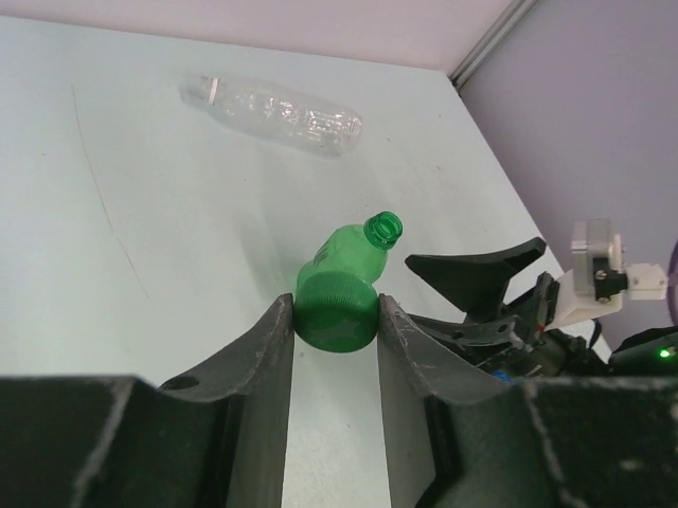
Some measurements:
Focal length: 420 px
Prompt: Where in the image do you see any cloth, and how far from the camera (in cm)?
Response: cloth not visible

